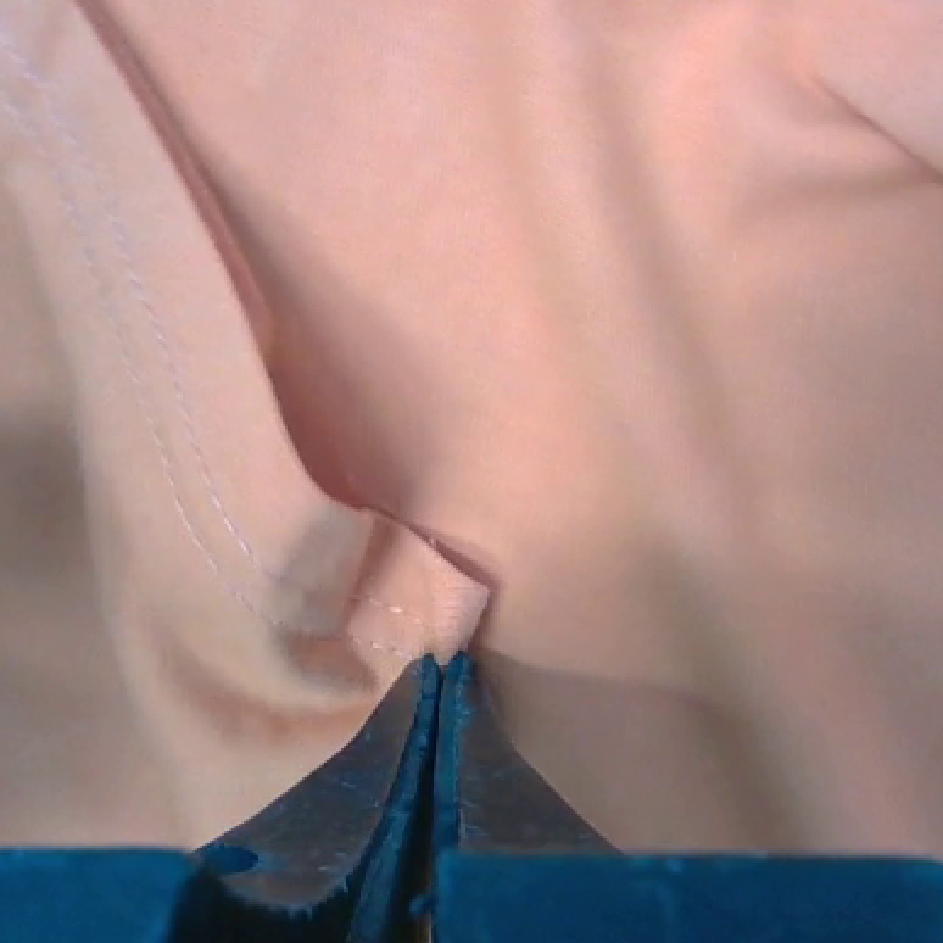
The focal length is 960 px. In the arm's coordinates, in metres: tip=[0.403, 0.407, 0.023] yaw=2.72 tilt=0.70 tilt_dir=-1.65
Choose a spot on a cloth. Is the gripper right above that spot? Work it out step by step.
Cloth: pixel (741, 359)
Where the gripper would land: (443, 686)
Offset right in the picture ≈ 0.042 m
Offset up in the picture ≈ 0.051 m
Picture right, in the arm's axes = (cos(yaw), sin(yaw)) = (cos(2.72), sin(2.72)) = (-0.912, 0.409)
Picture up, in the arm's axes = (-sin(yaw), cos(yaw)) = (-0.409, -0.912)
Move = offset right * picture right + offset up * picture up = 0.042 * (-0.912, 0.409) + 0.051 * (-0.409, -0.912) = (-0.059, -0.029) m
New position = tip + move = (0.403, 0.407) + (-0.059, -0.029) = (0.344, 0.378) m
Length of the move = sqrt((-0.059)^2 + (-0.029)^2) = 0.066 m
Lined up (within 0.02 m)? 0.066 >= 0.02, so no
